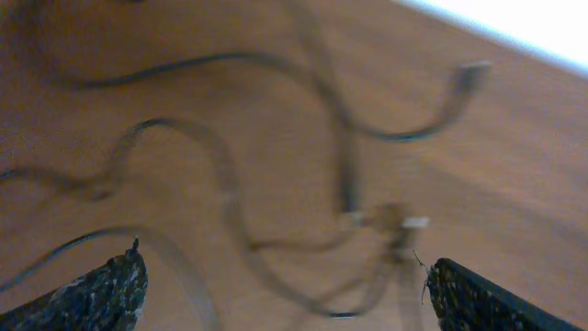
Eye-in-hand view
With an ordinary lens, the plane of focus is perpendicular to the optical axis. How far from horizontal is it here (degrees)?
Approximately 17 degrees.
